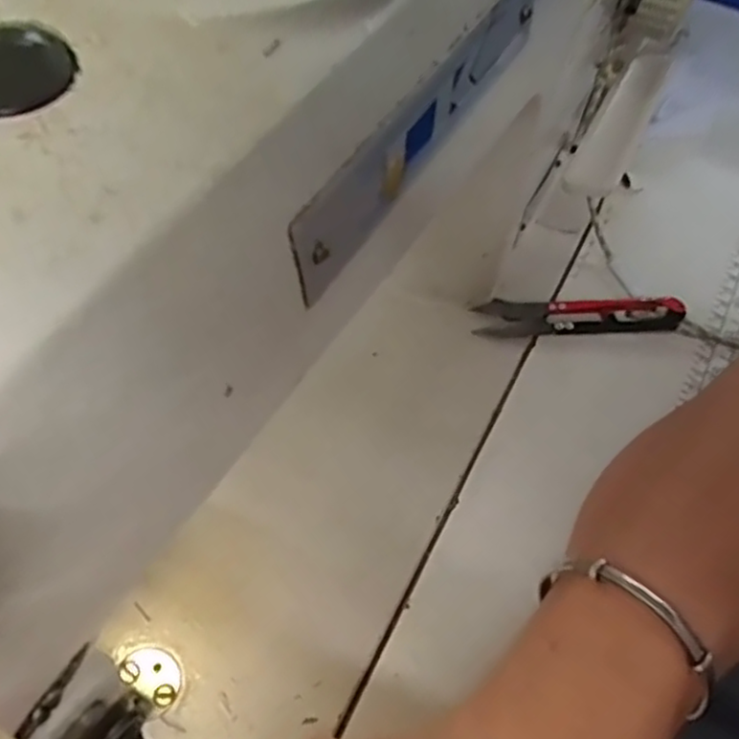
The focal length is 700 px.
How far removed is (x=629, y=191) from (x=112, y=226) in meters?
0.344

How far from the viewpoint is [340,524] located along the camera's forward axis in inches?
12.00

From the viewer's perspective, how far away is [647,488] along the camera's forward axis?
0.262 m

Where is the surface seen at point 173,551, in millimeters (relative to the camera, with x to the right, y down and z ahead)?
(-81, 75, 287)

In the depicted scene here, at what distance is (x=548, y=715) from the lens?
218mm

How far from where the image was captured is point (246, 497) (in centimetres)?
30.5

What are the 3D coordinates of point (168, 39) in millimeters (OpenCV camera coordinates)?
(-32, -52, 111)

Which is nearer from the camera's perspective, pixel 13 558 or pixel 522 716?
pixel 13 558

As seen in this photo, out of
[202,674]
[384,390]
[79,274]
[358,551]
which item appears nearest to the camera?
[79,274]

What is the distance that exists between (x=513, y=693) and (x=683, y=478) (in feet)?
0.332

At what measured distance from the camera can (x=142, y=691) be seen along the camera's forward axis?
0.867 feet

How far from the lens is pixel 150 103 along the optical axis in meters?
0.106

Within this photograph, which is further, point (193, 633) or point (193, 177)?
point (193, 633)

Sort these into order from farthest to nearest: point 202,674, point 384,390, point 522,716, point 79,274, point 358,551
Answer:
point 384,390 > point 358,551 > point 202,674 > point 522,716 > point 79,274

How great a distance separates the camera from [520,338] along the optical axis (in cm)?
35.1

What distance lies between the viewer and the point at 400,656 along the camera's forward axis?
276 millimetres

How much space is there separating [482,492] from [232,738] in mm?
140

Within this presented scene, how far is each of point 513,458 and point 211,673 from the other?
156 millimetres

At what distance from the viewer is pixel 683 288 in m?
0.354

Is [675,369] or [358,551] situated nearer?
[358,551]

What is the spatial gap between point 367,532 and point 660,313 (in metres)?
0.184

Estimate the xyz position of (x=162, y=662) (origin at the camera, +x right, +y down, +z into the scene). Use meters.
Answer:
(-0.080, 0.113, 0.270)

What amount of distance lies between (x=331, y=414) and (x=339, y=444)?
0.015 metres
